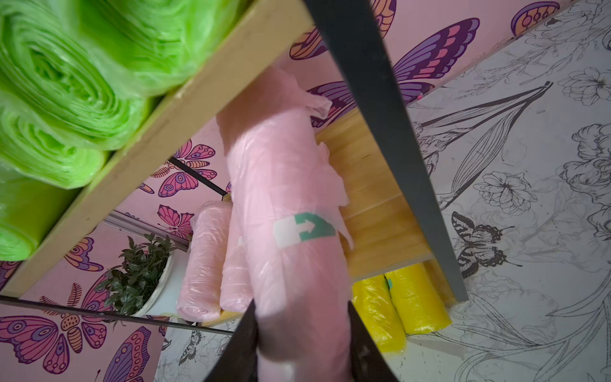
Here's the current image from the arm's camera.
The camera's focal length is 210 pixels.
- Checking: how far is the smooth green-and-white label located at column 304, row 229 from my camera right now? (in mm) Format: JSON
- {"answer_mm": 77}
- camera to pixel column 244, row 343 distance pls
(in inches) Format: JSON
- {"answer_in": 2.7}
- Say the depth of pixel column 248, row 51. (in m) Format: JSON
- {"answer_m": 0.058}
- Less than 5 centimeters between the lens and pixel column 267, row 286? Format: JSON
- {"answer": false}
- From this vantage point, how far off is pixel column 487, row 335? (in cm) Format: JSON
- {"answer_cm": 24.0}
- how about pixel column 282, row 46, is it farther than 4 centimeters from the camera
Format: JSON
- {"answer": true}
